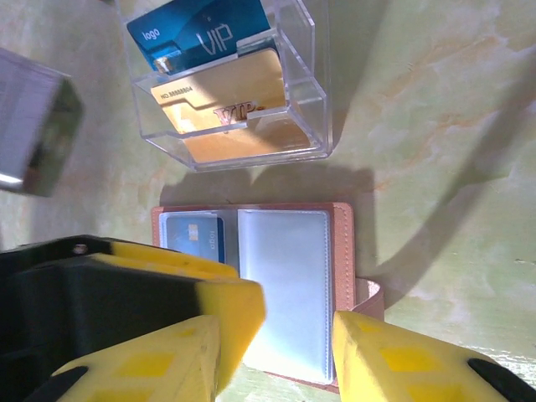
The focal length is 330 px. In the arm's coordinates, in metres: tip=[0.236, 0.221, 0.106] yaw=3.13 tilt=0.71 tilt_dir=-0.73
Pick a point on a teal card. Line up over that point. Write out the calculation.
Teal card: pixel (201, 33)
Where the gripper would land: (373, 269)
Error right in the image ~ -0.072 m
Error up in the image ~ 0.126 m
Image right, in the arm's axes = (cos(yaw), sin(yaw)) = (cos(3.13), sin(3.13)) = (-1.000, 0.012)
Image up, in the arm's axes = (-sin(yaw), cos(yaw)) = (-0.012, -1.000)
Move = error right * image right + error up * image up = -0.072 * (-1.000, 0.012) + 0.126 * (-0.012, -1.000) = (0.070, -0.127) m
Goal = tip + move = (0.236, 0.221) + (0.070, -0.127) = (0.306, 0.094) m
Distance to move = sqrt(0.070**2 + (-0.127)**2) = 0.145 m
Already lined up (within 0.02 m)? 0.145 >= 0.02, so no
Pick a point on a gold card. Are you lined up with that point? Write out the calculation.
Gold card: pixel (226, 92)
Where the gripper would land: (373, 269)
Error right in the image ~ -0.063 m
Error up in the image ~ 0.095 m
Image right, in the arm's axes = (cos(yaw), sin(yaw)) = (cos(3.13), sin(3.13)) = (-1.000, 0.012)
Image up, in the arm's axes = (-sin(yaw), cos(yaw)) = (-0.012, -1.000)
Move = error right * image right + error up * image up = -0.063 * (-1.000, 0.012) + 0.095 * (-0.012, -1.000) = (0.062, -0.096) m
Goal = tip + move = (0.236, 0.221) + (0.062, -0.096) = (0.298, 0.125) m
Distance to move = sqrt(0.062**2 + (-0.096)**2) = 0.114 m
Lined up (within 0.02 m)? 0.114 >= 0.02, so no
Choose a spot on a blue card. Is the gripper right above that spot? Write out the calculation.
Blue card: pixel (194, 234)
Where the gripper would land: (373, 269)
Error right in the image ~ -0.116 m
Error up in the image ~ 0.017 m
Image right, in the arm's axes = (cos(yaw), sin(yaw)) = (cos(3.13), sin(3.13)) = (-1.000, 0.012)
Image up, in the arm's axes = (-sin(yaw), cos(yaw)) = (-0.012, -1.000)
Move = error right * image right + error up * image up = -0.116 * (-1.000, 0.012) + 0.017 * (-0.012, -1.000) = (0.116, -0.018) m
Goal = tip + move = (0.236, 0.221) + (0.116, -0.018) = (0.352, 0.203) m
Distance to move = sqrt(0.116**2 + (-0.018)**2) = 0.117 m
Lined up (within 0.02 m)? 0.117 >= 0.02, so no
